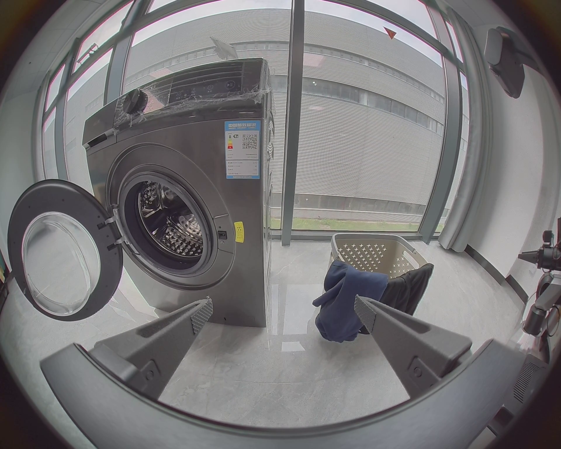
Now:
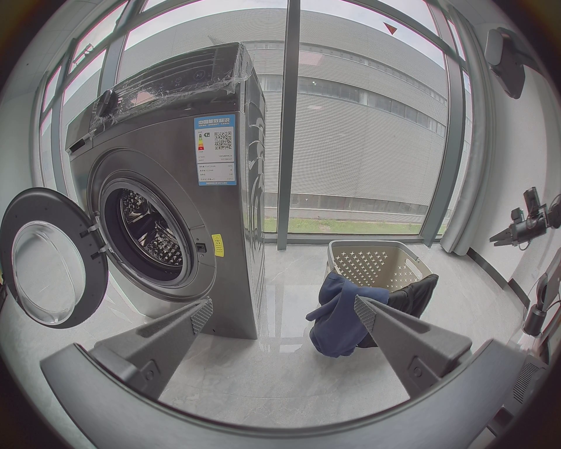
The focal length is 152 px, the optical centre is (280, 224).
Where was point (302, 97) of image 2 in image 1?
[303, 98]
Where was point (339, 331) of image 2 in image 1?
[343, 314]
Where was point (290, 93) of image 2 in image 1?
[295, 94]
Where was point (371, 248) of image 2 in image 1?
[371, 241]
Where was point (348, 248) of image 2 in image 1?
[350, 240]
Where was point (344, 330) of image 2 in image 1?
[348, 313]
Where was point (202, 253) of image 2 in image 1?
[223, 240]
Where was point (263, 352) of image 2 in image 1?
[272, 339]
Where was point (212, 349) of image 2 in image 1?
[223, 338]
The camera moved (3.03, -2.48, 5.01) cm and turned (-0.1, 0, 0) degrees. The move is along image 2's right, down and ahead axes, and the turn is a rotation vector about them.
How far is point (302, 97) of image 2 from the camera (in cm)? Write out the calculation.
Match in image 1: (303, 98)
Lens distortion: too large to triangulate
Depth ≈ 76.8 cm
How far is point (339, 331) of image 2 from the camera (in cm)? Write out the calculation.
Match in image 1: (343, 314)
Lens distortion: too large to triangulate
Depth ≈ 36.3 cm
